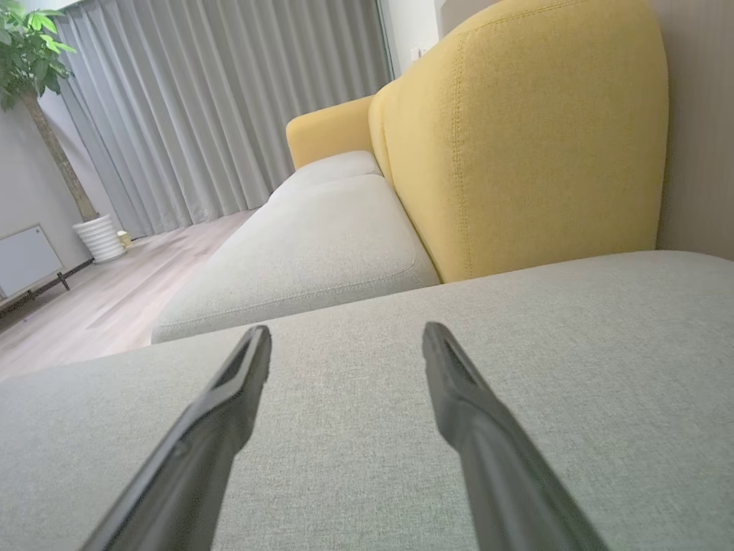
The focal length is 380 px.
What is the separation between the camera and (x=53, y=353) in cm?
153.6

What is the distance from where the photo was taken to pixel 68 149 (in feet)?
10.838

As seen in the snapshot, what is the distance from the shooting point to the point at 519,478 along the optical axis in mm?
64

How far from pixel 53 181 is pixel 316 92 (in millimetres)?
2394

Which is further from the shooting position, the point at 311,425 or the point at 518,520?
the point at 311,425

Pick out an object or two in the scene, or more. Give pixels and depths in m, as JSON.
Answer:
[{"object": "leafy plant", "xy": [21, 53], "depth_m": 2.616}]

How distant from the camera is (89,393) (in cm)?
40.5

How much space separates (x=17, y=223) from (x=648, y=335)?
3.672m

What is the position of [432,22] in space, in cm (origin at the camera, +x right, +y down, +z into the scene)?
(28.7, -112.1, 176.5)

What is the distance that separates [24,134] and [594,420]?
4084 mm

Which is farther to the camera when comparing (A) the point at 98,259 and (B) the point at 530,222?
(A) the point at 98,259

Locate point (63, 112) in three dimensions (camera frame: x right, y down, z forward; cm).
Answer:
(-280.6, -152.3, 335.0)

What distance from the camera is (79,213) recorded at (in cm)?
319.9

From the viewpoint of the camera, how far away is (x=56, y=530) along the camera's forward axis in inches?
9.29

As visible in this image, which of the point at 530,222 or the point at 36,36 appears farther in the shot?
the point at 36,36

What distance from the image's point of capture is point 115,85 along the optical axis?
3399mm

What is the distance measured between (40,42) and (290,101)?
194.8 centimetres

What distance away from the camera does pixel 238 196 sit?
382.7cm
